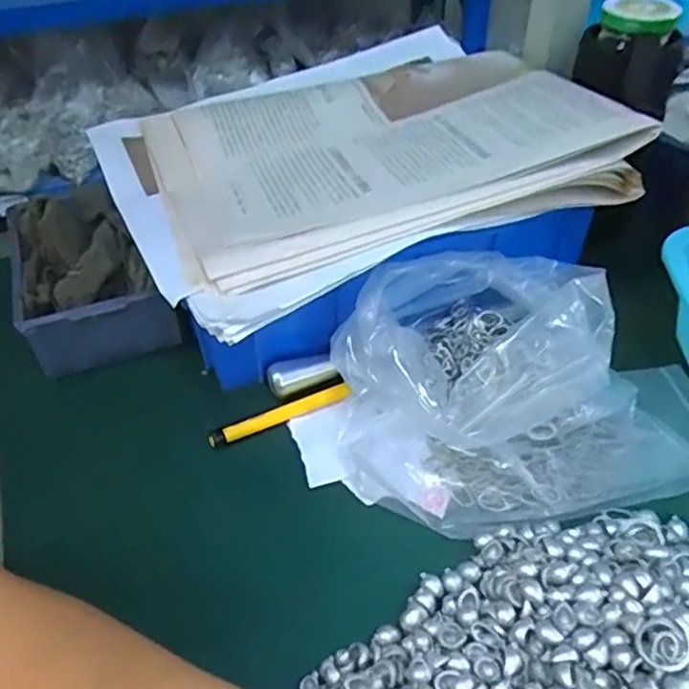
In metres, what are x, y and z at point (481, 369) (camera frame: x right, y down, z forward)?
(0.072, 0.013, 0.341)

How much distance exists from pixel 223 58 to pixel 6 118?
3.963ft

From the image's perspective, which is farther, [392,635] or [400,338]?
[400,338]

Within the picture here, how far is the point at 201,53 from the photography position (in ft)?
6.049

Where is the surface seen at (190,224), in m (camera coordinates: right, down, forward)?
(-0.089, -0.069, 0.377)

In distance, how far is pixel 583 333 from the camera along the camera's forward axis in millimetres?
337

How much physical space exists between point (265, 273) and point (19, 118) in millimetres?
2525

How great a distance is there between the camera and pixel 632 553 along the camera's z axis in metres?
0.317

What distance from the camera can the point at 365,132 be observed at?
434 mm

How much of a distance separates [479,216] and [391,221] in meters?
0.051

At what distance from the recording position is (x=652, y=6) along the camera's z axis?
41.4cm

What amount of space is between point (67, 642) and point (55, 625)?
0.45 inches

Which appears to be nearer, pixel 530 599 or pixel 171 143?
pixel 530 599

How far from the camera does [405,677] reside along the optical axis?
0.285 m

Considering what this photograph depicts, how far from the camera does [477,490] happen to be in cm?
35.8

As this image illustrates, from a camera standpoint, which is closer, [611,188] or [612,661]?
[612,661]

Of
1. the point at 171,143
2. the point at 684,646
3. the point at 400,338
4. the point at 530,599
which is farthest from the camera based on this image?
the point at 171,143

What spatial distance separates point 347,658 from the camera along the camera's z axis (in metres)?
0.293

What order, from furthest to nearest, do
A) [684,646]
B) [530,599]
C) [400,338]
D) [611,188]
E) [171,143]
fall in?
1. [171,143]
2. [611,188]
3. [400,338]
4. [530,599]
5. [684,646]

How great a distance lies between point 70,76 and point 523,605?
2287 mm

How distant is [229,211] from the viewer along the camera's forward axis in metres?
0.370

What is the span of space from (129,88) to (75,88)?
0.251 meters

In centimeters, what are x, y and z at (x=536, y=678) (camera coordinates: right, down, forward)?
(8.1, 14.1, 27.6)
